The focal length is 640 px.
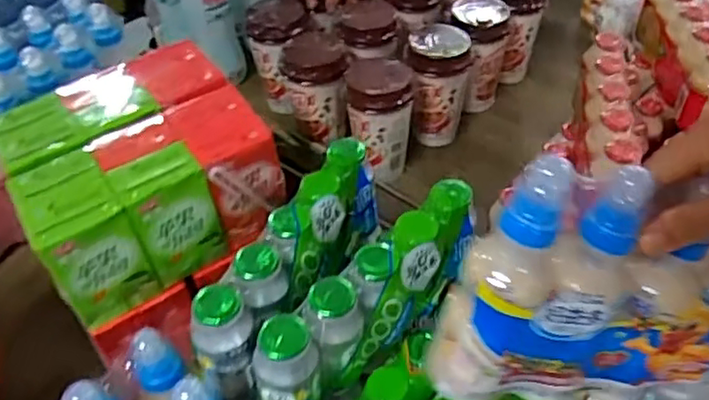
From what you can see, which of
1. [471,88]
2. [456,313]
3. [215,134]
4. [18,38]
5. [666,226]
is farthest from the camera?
[471,88]

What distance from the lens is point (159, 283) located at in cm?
54.7

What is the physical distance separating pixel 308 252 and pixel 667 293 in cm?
25.6

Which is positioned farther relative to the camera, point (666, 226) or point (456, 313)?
point (456, 313)

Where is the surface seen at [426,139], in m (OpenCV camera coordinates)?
(0.094, -0.078, 0.827)

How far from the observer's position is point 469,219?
0.512m

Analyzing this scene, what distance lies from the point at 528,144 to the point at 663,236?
0.506 meters

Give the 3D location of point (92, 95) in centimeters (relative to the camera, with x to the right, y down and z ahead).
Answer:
(-22.7, -9.1, 57.5)

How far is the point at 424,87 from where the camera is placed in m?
0.756

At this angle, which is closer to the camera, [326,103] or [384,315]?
[384,315]

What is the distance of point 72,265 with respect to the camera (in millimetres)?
485

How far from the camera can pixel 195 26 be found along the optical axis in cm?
88.7

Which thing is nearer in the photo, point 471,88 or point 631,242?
point 631,242

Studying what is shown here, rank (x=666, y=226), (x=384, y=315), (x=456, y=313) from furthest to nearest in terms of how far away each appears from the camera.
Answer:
(x=384, y=315) → (x=456, y=313) → (x=666, y=226)

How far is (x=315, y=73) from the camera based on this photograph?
2.394 feet

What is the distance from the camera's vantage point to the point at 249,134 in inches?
20.80

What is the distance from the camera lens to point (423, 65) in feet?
2.422

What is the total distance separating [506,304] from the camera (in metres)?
0.347

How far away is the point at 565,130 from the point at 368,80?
0.230 meters

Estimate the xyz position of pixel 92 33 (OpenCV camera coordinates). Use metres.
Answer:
(-0.313, -0.200, 0.794)

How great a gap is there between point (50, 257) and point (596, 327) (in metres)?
0.374

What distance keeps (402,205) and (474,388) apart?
1.146 feet

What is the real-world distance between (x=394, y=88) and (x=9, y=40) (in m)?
0.441
